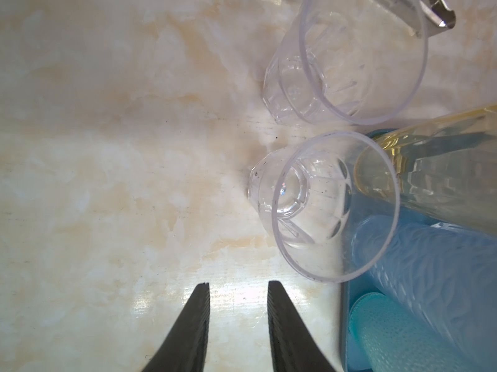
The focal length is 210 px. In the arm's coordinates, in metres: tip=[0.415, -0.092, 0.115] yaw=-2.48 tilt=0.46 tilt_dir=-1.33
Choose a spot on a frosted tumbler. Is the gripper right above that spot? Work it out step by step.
Frosted tumbler: pixel (296, 210)
Spot straight below the gripper: (213, 229)
Error right in the image ≈ 0.084 m
Error up in the image ≈ 0.013 m
Image right, in the arm's axes = (cos(yaw), sin(yaw)) = (cos(-2.48), sin(-2.48)) = (-0.789, -0.614)
Image up, in the arm's axes = (-sin(yaw), cos(yaw)) = (0.614, -0.789)
Move = error right × image right + error up × image up = 0.084 × (-0.789, -0.614) + 0.013 × (0.614, -0.789) = (-0.058, -0.062) m
Target = tip + move = (0.415, -0.092) + (-0.058, -0.062) = (0.357, -0.154) m
Distance to move = √((-0.058)² + (-0.062)²) = 0.085 m
Lined up (within 0.02 m)? 0.085 ≥ 0.02, so no
